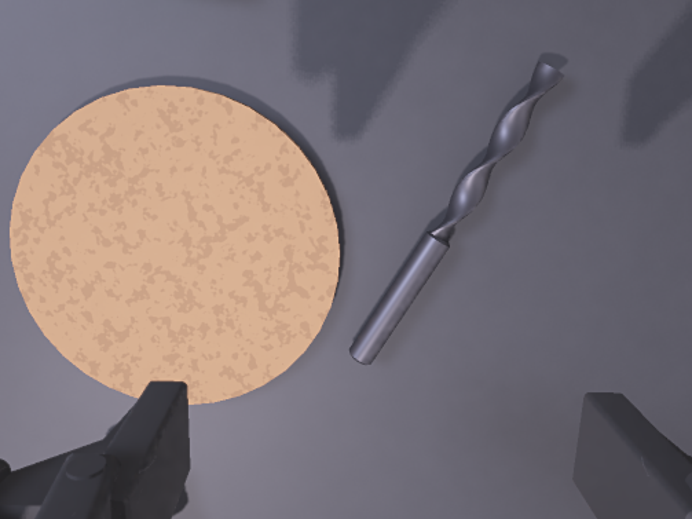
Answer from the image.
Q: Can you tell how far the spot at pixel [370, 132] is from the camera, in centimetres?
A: Looks like 16.1 cm.
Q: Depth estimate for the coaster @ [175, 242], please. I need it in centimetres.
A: Somewhere near 16.4 cm.
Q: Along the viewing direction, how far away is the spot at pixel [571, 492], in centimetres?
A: The depth is 19.5 cm.
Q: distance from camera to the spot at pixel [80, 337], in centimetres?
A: The spot at pixel [80, 337] sits about 17.2 cm away.
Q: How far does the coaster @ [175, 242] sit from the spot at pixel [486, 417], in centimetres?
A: Estimated: 10.9 cm.
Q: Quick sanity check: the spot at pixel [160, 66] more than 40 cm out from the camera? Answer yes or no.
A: No
